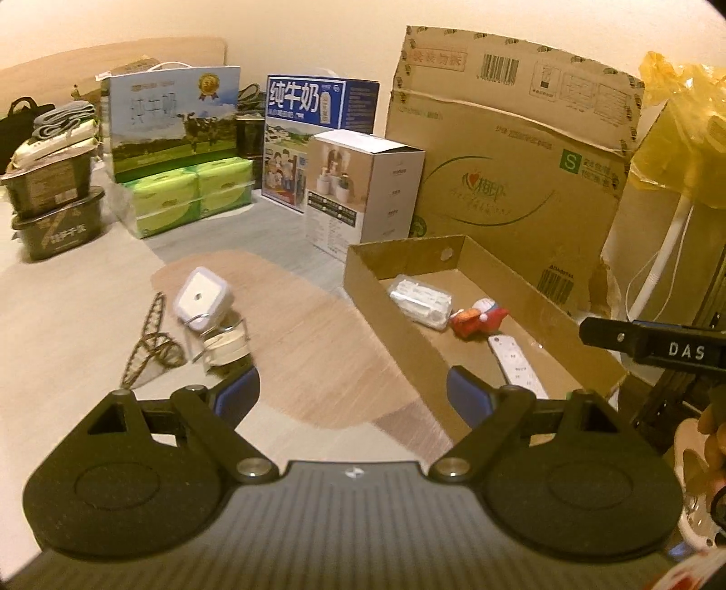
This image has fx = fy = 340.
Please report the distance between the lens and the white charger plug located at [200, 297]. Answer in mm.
352 millimetres.

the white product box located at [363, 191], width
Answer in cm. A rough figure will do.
18 centimetres.

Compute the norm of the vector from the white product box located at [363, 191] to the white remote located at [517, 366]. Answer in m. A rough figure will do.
0.30 metres.

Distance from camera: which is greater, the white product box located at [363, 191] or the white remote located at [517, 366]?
The white product box.

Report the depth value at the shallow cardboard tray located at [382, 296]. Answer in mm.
363 millimetres.

